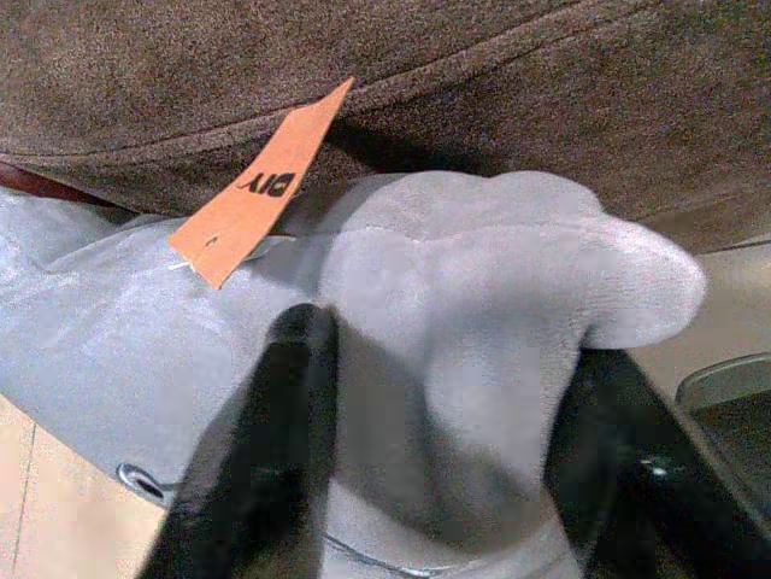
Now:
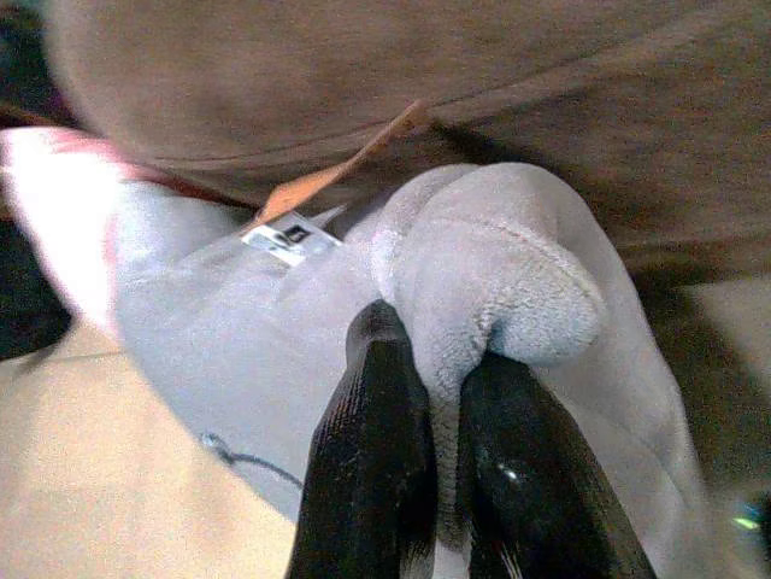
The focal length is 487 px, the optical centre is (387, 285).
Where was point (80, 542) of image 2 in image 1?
out of view
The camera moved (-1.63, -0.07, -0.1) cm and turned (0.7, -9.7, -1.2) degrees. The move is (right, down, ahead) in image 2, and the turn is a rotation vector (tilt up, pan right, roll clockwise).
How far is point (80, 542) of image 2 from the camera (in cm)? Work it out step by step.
Match in image 1: out of view, so can't triangulate
Depth ~ 86.1 cm
